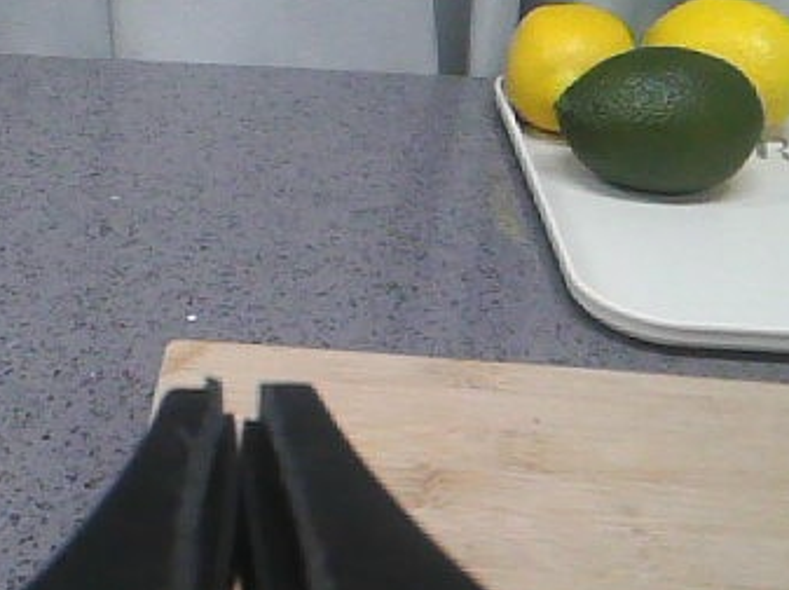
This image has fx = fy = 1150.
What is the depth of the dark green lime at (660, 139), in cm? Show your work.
True size ≈ 6.4 cm
Endpoints: (660, 47), (660, 193)
Size in pixels = 193 - 47 = 146 px
Depth = focal length · true size / size in pixels = 1150 · 6.4 / 146 = 50.4 cm
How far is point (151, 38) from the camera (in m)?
0.670
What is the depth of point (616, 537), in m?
0.306
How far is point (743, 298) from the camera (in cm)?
44.4
